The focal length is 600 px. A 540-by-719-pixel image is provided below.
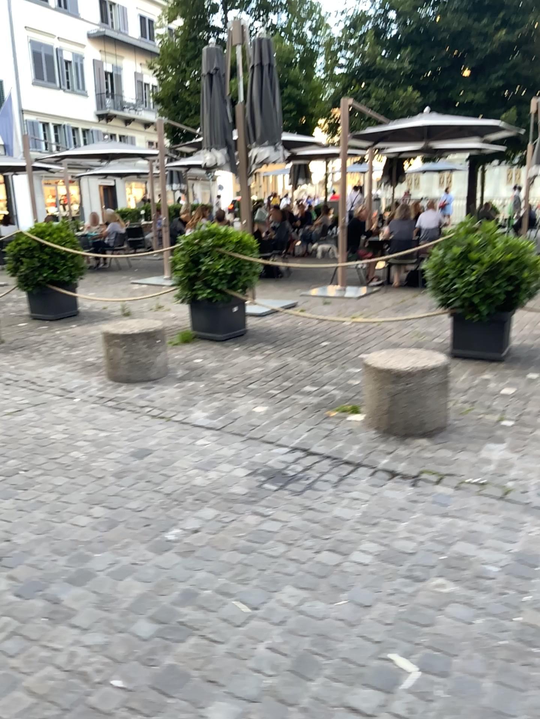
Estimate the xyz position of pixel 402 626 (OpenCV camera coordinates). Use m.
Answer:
(0.42, 0.86, 1.89)

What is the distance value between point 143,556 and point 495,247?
12.5 ft

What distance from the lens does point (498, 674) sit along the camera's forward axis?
170 centimetres

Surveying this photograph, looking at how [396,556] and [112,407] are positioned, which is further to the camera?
[112,407]

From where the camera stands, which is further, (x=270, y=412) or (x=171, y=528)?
(x=270, y=412)

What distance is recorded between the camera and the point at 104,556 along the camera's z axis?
231 centimetres

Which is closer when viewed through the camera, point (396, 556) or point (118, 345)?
point (396, 556)

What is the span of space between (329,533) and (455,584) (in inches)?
21.2

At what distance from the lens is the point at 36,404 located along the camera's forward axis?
411 cm

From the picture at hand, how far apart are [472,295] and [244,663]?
12.2 ft

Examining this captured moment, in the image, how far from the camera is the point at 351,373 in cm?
475

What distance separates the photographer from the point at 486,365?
482 centimetres

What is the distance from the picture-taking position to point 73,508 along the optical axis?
8.84ft

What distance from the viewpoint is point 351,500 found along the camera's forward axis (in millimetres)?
2748

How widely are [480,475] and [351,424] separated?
0.90m

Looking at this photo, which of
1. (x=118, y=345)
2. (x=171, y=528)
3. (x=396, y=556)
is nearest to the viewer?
(x=396, y=556)

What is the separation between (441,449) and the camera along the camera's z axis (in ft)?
10.8

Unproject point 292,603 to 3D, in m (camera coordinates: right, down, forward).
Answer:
(0.08, 0.84, 2.01)

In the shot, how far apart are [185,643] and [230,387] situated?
271 cm

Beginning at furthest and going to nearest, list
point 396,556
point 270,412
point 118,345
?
point 118,345
point 270,412
point 396,556

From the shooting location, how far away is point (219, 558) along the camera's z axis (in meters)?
2.28

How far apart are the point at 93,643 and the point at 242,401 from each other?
7.86ft

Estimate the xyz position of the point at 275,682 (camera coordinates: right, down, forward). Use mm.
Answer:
(19, 917, 1674)
